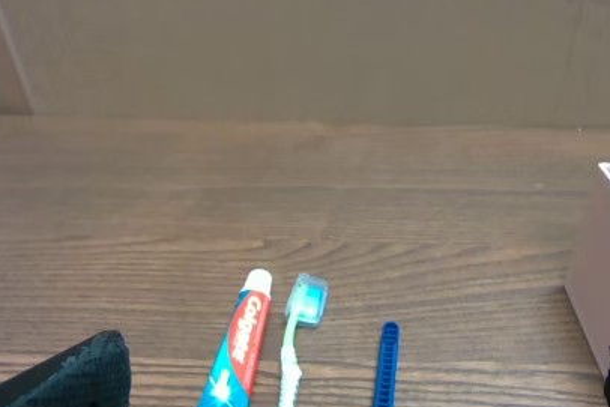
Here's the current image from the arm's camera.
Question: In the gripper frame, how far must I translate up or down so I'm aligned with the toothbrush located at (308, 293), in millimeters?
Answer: 140mm down

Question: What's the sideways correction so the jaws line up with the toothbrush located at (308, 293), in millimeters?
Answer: 43mm left

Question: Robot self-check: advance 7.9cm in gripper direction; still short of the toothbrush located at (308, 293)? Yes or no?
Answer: yes

